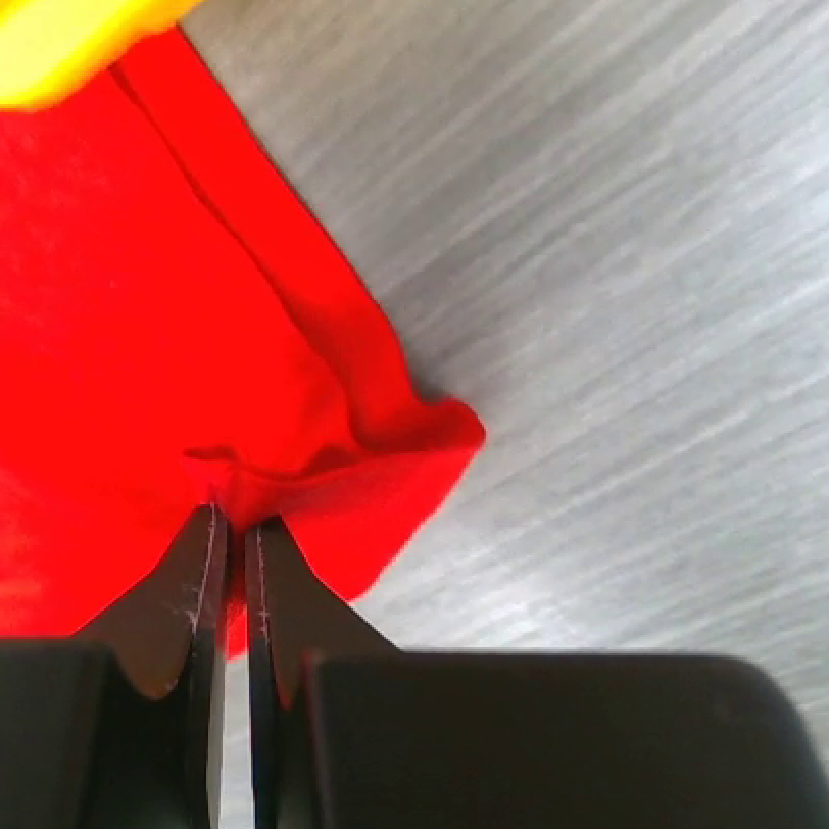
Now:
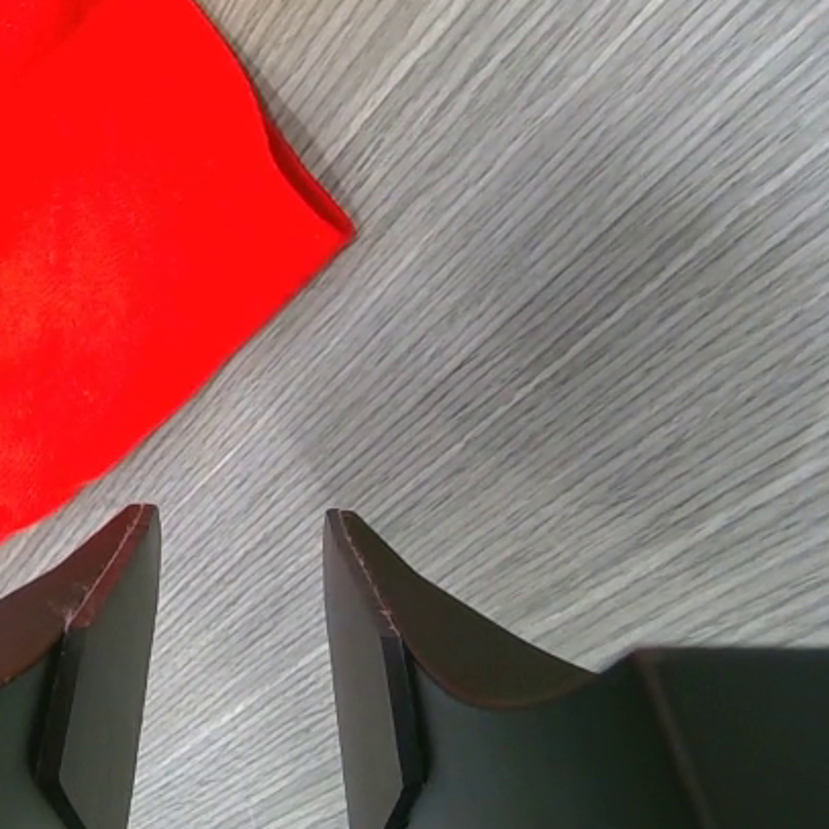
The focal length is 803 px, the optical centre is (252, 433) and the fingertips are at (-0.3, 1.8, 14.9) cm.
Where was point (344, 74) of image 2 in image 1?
[413, 210]
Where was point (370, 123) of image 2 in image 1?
[439, 263]
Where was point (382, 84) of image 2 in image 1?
[457, 229]
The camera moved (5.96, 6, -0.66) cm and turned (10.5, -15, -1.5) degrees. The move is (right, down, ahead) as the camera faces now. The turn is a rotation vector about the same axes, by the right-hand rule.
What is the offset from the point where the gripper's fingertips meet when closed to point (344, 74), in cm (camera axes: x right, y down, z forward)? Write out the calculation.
Match in image 1: (413, 210)
Lens distortion: small
Without the rotation = (413, 210) rotated by (-10.5, 15, 1.5) degrees = (644, 357)
Shift in x = 644 − 344 = 300 px
Pixels from centre = 644 − 252 = 392 px
Depth = (focal length × move right − pixels from centre × move ahead) ÷ shift = (803 × 5.96 − 392 × (-0.66)) ÷ 300 = (4785.88 − (-258.72)) ÷ 300 = 5044.6 ÷ 300 = 16.8 cm
Right of the camera = (x − centre x) × depth ÷ focal length = (344 − 252) × 16.8 ÷ 803 = 1.9 cm
Down from the camera = (y − centre y) × depth ÷ focal length = (74 − 433) × 16.8 ÷ 803 = -7.5 cm
From the fingertips = (right, down, depth) − fingertips = (1.9, -7.5, 16.8) − (-0.3, 1.8, 14.9) = (2.2, -9.3, 1.9) cm
Is that point where the fingertips would close? no
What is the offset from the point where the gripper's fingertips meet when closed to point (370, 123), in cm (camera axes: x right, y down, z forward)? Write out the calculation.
Match in image 1: (439, 263)
Lens distortion: small
Without the rotation = (439, 263) rotated by (-10.5, 15, 1.5) degrees = (677, 412)
Shift in x = 677 − 370 = 307 px
Pixels from centre = 677 − 252 = 425 px
Depth = (focal length × move right − pixels from centre × move ahead) ÷ shift = (803 × 5.96 − 425 × (-0.66)) ÷ 307 = (4785.88 − (-280.5)) ÷ 307 = 5066.38 ÷ 307 = 16.5 cm
Right of the camera = (x − centre x) × depth ÷ focal length = (370 − 252) × 16.5 ÷ 803 = 2.4 cm
Down from the camera = (y − centre y) × depth ÷ focal length = (123 − 433) × 16.5 ÷ 803 = -6.4 cm
From the fingertips = (right, down, depth) − fingertips = (2.4, -6.4, 16.5) − (-0.3, 1.8, 14.9) = (2.7, -8.2, 1.6) cm
Is that point where the fingertips would close? no
